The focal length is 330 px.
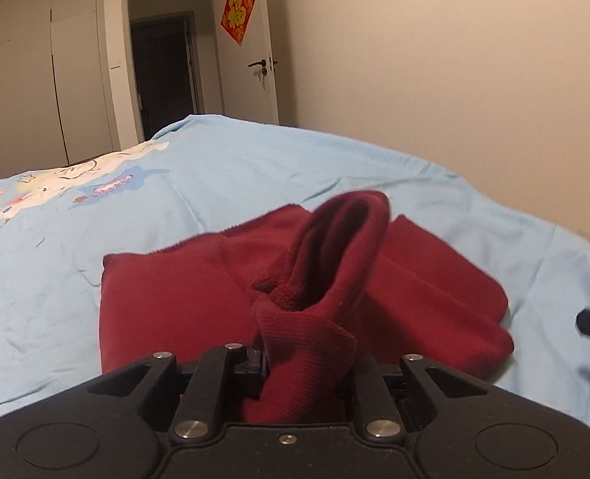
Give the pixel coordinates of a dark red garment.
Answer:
[179, 300]

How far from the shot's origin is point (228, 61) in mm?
2444

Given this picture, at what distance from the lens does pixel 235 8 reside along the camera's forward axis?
6.877 feet

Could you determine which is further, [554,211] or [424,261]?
[554,211]

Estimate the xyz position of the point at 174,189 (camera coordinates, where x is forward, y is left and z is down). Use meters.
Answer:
(0.591, 0.230, -0.098)

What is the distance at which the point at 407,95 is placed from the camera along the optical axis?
1569 millimetres

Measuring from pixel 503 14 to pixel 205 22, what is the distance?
3.540 metres

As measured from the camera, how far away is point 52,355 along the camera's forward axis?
22.2 centimetres

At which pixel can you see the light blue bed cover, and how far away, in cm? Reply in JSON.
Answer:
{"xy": [240, 164], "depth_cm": 66.8}

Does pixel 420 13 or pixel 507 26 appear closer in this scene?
pixel 507 26

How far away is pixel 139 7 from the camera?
2.710 metres

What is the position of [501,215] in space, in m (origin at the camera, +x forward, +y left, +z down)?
(0.355, -0.262, -0.034)

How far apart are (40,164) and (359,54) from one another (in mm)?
2573

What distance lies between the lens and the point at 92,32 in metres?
1.915

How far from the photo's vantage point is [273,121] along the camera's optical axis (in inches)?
87.69

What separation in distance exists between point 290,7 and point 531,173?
215.9cm

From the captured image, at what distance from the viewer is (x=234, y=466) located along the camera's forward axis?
4.9 cm

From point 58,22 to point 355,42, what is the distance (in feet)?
7.858

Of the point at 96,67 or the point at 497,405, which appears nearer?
the point at 497,405
